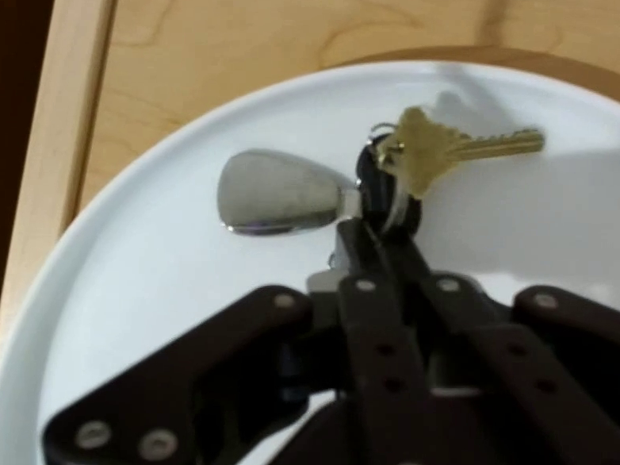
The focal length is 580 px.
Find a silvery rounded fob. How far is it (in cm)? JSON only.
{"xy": [277, 194], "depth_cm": 17.8}
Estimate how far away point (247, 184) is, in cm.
17.9
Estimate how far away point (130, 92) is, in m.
0.191
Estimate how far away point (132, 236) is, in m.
0.181
